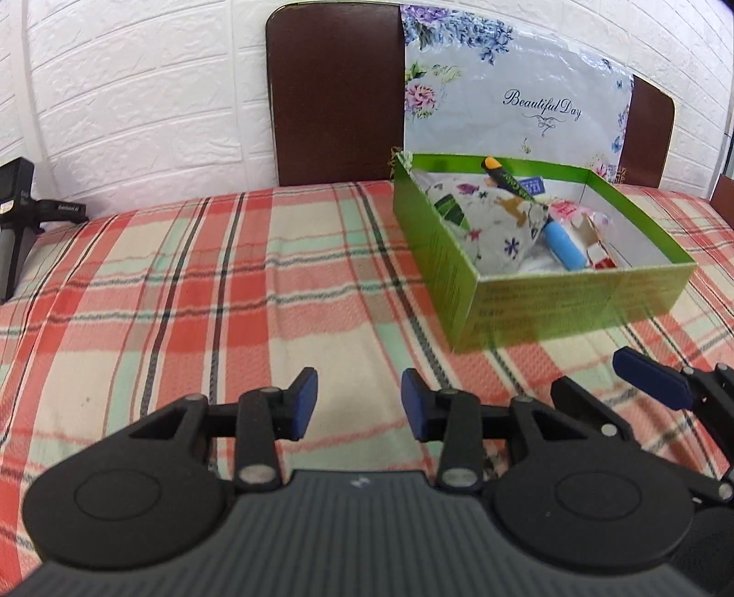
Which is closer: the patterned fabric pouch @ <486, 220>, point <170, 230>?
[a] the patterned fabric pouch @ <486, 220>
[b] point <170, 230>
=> a
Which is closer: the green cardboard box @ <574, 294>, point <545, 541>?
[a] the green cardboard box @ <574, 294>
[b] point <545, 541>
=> b
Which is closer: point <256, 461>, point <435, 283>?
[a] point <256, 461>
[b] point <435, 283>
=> a
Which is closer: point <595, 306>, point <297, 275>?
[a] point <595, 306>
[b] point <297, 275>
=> a
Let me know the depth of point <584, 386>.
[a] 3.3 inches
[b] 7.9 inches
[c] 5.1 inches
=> b
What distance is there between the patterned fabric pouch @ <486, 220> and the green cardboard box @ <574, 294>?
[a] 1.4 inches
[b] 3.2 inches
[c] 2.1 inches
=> b
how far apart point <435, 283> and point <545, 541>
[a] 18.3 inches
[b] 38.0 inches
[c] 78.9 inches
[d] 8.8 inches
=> d
